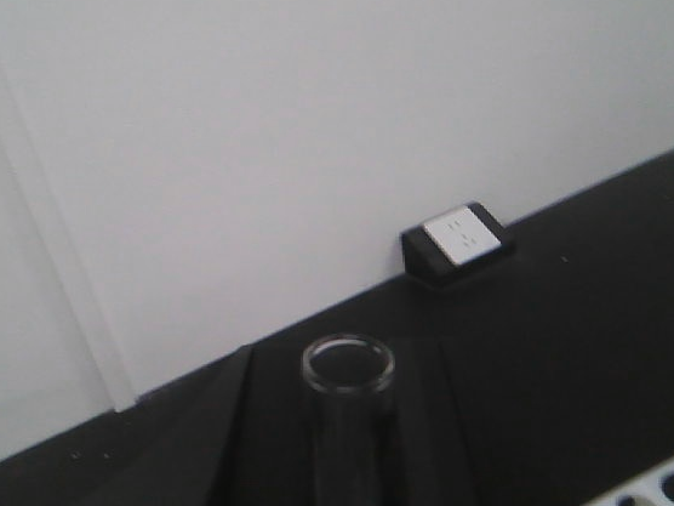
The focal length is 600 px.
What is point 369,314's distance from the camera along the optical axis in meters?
0.832

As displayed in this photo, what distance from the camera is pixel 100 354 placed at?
721 mm

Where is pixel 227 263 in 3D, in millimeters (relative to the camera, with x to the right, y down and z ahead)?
(-141, 14, 773)

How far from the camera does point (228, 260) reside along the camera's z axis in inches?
30.39

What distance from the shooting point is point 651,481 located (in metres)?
0.401

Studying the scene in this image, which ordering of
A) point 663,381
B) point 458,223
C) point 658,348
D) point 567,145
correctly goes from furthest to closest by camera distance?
point 567,145
point 458,223
point 658,348
point 663,381

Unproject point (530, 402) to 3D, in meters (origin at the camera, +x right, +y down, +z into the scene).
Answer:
(0.200, 0.154, 0.623)

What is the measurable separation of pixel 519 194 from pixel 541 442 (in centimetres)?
51.9

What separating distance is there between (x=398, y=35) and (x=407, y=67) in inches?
1.75

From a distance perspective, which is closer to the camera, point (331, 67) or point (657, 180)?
point (331, 67)

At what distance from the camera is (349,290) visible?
2.898 feet

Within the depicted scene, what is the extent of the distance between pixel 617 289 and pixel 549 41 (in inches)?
16.01

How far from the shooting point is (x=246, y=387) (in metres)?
0.108

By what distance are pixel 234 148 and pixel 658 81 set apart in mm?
813

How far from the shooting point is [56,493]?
64.0 centimetres

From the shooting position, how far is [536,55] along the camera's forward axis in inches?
36.31

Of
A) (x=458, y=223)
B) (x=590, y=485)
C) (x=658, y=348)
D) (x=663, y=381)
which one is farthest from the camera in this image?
(x=458, y=223)

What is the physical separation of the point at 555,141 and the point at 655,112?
257 mm

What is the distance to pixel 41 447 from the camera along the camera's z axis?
0.715 meters

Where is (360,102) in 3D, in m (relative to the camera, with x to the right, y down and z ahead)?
(0.032, -0.202, 0.797)

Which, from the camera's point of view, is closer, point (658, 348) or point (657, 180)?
point (658, 348)

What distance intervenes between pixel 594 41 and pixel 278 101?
0.569 metres
